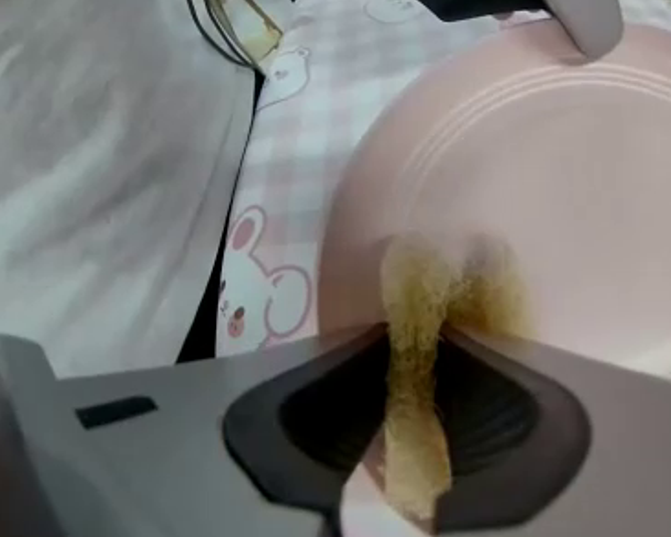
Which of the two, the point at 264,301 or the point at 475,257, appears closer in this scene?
the point at 475,257

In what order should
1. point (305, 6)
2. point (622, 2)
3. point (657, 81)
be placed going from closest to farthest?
point (657, 81) → point (622, 2) → point (305, 6)

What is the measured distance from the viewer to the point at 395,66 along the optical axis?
0.17m

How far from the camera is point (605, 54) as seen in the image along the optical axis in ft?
0.20

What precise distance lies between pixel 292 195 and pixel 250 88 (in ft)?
0.39

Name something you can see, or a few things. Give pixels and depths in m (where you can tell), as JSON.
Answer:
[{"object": "thin yellow-brown sponge", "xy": [418, 345], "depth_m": 0.103}, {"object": "plate", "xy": [660, 222]}]

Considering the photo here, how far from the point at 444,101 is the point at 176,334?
0.21 meters

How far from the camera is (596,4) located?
0.04m

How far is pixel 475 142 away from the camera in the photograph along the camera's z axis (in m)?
0.11

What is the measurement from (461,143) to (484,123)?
1.6 cm

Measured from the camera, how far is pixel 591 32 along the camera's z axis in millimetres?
55

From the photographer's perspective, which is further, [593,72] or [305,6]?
[305,6]

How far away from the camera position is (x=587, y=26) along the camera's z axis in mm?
53

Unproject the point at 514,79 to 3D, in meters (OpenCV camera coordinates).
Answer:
(0.085, -0.090, 0.094)

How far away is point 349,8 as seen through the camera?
0.21m

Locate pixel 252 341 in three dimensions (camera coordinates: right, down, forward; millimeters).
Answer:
(-46, 41, 161)

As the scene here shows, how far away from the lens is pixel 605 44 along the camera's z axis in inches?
2.21

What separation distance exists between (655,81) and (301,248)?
0.23m
